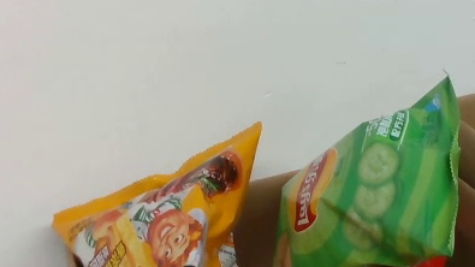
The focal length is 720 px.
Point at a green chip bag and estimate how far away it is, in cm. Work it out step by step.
Position in the image: (373, 201)
Edges: (349, 133), (388, 265)
Span in the image = √((388 − 349)² + (265 − 133)²) = 138 px
Physical span ≈ 9.3 cm
Depth = focal length × physical span ÷ span in the image = 720 × 9.3 ÷ 138 = 48.5 cm
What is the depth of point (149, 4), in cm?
54.9
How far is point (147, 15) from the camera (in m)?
0.55
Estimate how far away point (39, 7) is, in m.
0.52
